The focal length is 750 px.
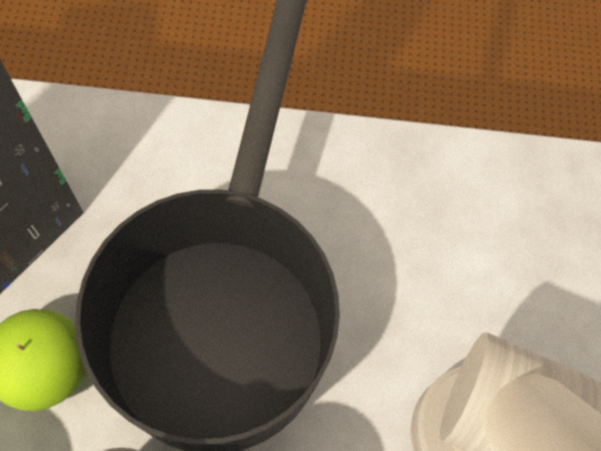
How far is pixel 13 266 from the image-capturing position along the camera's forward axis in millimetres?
568

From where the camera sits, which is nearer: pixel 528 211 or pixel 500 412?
pixel 500 412

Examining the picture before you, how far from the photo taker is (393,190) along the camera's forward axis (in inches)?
24.84

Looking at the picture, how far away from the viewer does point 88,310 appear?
503 millimetres

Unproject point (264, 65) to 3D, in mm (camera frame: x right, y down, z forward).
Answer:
(-26, -115, 540)

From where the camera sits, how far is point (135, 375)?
21.96 inches

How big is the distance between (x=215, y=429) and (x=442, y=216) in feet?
0.820

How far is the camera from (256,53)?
164.9 centimetres

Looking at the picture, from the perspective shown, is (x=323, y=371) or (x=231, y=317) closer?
(x=323, y=371)

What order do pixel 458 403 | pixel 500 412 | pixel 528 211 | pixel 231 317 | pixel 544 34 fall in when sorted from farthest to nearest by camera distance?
pixel 544 34 > pixel 528 211 > pixel 231 317 > pixel 458 403 > pixel 500 412

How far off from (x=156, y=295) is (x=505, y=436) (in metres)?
0.309

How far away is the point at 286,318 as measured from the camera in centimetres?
58.0

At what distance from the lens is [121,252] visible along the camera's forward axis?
0.528 meters

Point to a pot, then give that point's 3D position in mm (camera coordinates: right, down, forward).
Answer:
(214, 297), at (-67, 56, 583)

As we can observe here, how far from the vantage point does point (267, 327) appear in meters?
0.577

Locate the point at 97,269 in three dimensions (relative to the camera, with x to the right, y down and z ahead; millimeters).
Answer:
(-136, 30, 503)

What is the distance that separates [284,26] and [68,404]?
31.7 cm

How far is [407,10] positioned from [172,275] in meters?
1.291
